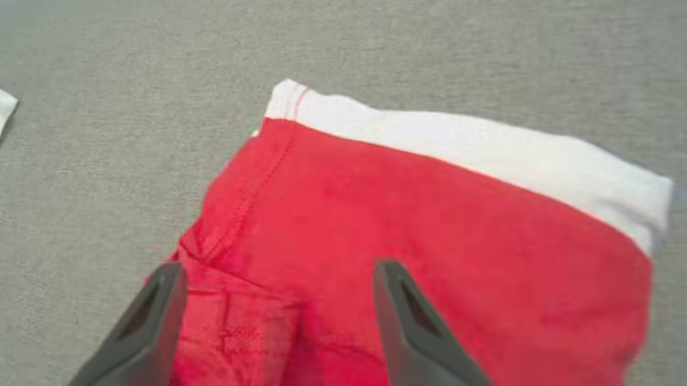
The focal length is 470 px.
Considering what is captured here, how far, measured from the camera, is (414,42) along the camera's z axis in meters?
0.237

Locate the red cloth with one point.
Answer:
[276,272]

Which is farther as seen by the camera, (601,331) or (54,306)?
(54,306)

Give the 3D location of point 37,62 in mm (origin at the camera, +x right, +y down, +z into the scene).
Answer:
(-234, -102, 337)

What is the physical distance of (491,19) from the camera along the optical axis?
9.09 inches

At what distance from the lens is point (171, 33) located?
0.985 feet

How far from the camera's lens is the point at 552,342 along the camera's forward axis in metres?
0.147

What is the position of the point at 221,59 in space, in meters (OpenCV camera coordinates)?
(-0.071, -0.078, 0.273)

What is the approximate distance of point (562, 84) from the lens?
20.8 centimetres

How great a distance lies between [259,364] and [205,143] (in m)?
0.135

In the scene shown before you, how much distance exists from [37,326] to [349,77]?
21.2 centimetres

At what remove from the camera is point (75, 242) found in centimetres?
24.5

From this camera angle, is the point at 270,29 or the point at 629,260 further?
the point at 270,29

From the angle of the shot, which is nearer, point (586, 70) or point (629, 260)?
point (629, 260)

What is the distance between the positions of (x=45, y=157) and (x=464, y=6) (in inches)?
10.20

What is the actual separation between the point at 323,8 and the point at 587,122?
0.145 m

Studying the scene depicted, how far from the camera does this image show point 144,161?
25.4cm

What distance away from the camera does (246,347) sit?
0.155 metres
